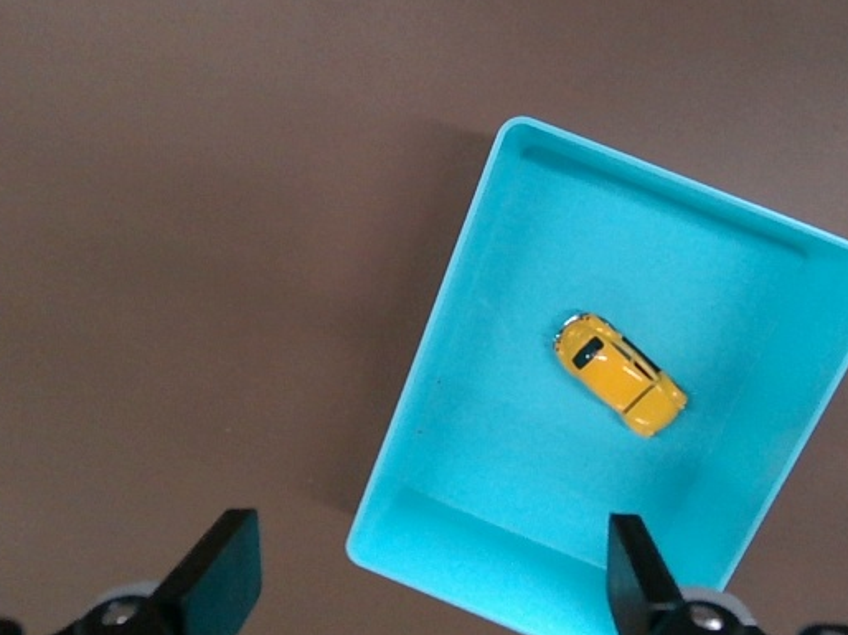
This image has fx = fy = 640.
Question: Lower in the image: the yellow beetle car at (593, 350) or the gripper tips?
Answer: the gripper tips

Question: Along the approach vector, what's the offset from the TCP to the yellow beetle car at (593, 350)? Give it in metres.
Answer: 0.300 m

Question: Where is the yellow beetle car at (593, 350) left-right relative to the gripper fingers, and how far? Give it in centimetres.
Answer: 9.5 cm right

